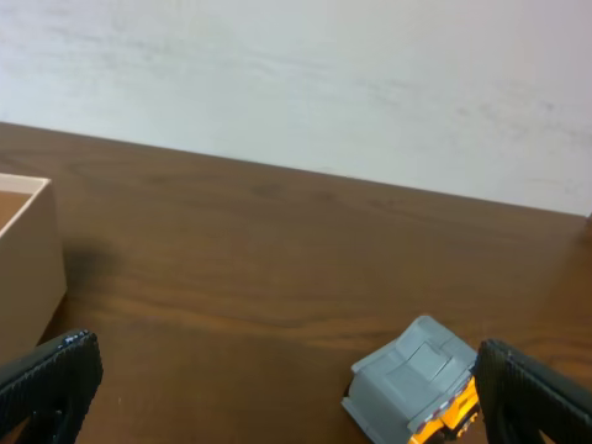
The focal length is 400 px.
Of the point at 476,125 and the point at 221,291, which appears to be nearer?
the point at 221,291

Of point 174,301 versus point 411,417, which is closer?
point 411,417

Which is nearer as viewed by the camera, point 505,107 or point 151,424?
point 151,424

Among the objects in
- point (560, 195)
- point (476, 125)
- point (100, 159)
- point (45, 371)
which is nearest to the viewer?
point (45, 371)

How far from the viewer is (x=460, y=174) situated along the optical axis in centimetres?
62.7

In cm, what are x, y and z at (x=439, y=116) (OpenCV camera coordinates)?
(20.7, -15.2, 58.1)

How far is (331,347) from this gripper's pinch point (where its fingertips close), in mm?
249

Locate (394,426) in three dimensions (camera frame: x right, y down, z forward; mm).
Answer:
(54, 112, 220)

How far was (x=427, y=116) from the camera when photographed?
1.906 ft

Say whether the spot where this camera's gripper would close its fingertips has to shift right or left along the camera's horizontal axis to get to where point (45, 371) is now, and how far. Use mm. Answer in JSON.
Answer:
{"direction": "left", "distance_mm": 46}

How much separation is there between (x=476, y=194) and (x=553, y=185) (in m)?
0.118

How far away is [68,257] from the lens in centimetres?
36.4

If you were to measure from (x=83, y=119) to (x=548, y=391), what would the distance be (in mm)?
644

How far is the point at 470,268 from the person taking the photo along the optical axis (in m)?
0.475

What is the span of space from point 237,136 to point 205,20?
0.159m

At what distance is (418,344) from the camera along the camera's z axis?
0.819ft

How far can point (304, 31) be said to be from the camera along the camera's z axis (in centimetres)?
52.2

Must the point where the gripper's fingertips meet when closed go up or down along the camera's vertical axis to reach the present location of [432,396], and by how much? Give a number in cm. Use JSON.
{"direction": "down", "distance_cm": 6.3}

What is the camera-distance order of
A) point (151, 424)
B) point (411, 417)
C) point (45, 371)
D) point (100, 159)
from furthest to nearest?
1. point (100, 159)
2. point (151, 424)
3. point (411, 417)
4. point (45, 371)

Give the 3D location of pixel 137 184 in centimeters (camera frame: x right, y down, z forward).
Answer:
(-20.1, -4.8, 50.0)

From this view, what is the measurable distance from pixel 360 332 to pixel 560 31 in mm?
483

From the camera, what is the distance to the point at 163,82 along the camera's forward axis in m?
0.551

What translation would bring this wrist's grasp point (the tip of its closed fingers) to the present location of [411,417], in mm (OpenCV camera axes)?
(65, 70, 120)

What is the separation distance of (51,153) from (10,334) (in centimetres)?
36.4

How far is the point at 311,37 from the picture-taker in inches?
20.68

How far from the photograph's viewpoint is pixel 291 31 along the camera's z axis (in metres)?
0.522

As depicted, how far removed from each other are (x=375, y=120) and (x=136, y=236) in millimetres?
368
